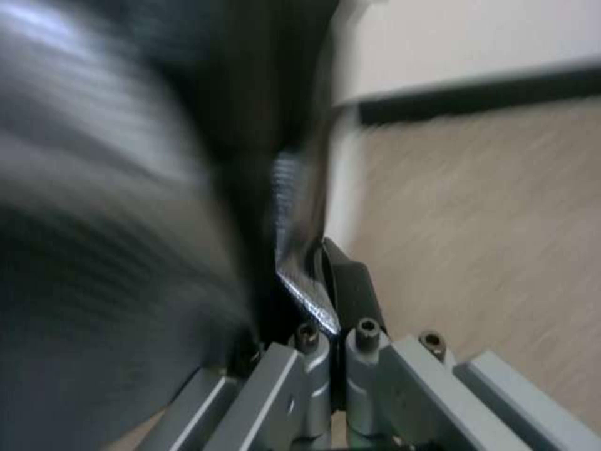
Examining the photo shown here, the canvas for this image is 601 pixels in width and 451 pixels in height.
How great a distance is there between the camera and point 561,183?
429 millimetres

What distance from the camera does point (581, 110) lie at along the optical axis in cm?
47.6

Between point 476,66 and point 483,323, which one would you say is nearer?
point 483,323

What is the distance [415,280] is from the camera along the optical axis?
0.411m

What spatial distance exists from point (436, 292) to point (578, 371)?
0.154 metres

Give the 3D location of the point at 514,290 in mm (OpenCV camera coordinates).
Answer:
(270, 58, 381)

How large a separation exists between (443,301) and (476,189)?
15.0 centimetres

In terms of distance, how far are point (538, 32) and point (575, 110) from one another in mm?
111

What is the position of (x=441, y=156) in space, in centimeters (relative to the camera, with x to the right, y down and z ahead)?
(22.6, -8.6, 48.6)

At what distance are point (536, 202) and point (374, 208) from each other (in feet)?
0.733

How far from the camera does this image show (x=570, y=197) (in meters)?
0.418

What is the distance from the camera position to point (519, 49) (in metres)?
0.481

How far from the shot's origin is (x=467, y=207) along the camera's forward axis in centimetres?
44.1

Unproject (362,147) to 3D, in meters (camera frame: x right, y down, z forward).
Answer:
(0.108, -0.105, 0.527)

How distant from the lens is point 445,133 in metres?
0.504

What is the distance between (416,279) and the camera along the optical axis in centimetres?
41.0

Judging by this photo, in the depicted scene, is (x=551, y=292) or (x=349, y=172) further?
(x=349, y=172)

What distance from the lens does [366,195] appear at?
48.4cm

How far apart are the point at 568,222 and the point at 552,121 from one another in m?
0.146

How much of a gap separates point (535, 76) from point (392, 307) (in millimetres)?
403

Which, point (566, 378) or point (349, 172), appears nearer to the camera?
point (566, 378)
